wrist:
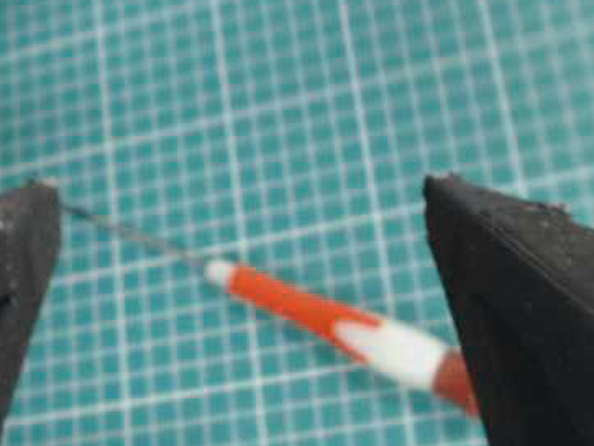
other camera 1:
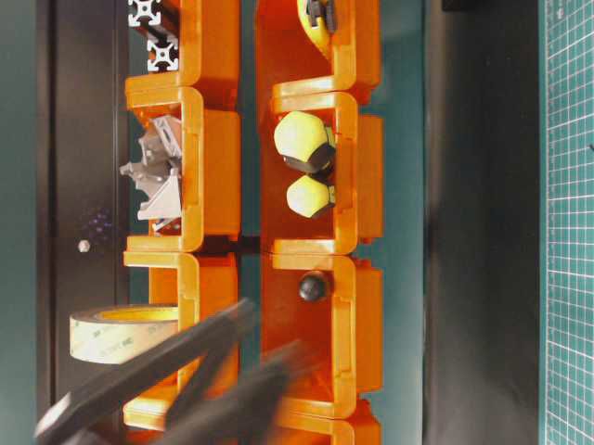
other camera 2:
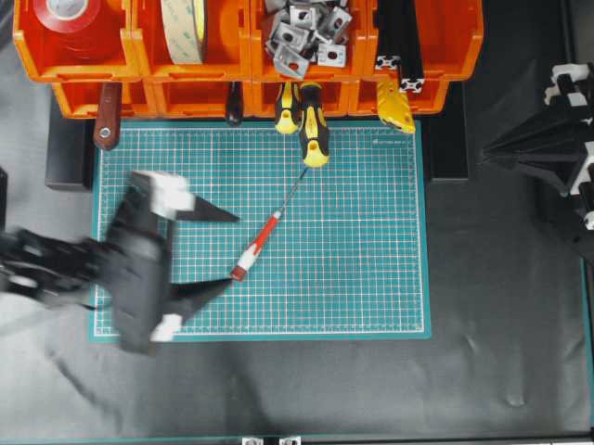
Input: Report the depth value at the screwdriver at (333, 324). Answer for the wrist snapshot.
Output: approx. 35.2 centimetres
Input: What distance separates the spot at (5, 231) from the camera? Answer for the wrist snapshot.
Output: approx. 12.6 centimetres
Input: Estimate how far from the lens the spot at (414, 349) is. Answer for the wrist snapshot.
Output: approx. 34.1 centimetres
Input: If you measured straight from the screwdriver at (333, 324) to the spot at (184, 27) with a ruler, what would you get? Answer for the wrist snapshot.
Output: approx. 14.2 centimetres
